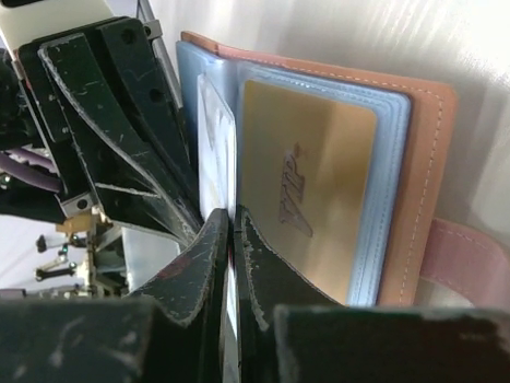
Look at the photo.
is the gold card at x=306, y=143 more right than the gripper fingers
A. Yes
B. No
A
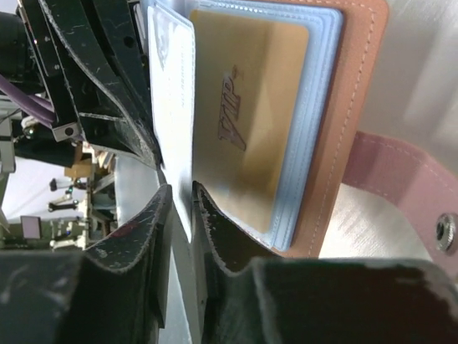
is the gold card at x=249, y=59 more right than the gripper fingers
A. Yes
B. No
A
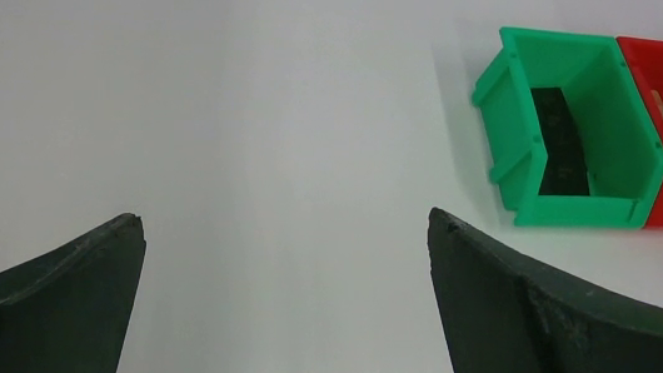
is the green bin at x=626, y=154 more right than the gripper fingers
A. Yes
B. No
A
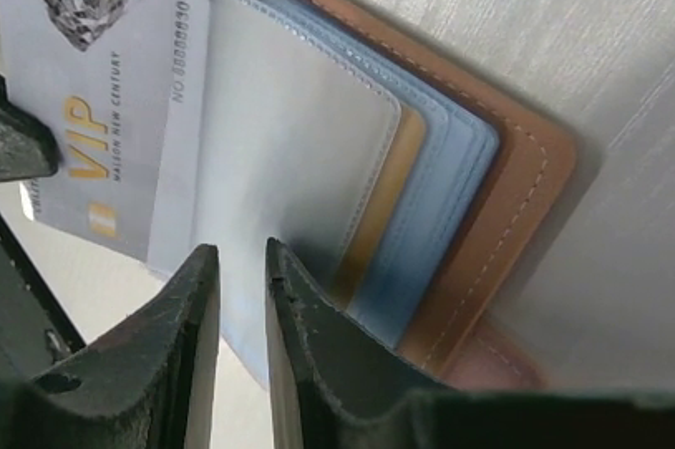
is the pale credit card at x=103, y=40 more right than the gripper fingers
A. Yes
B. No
B
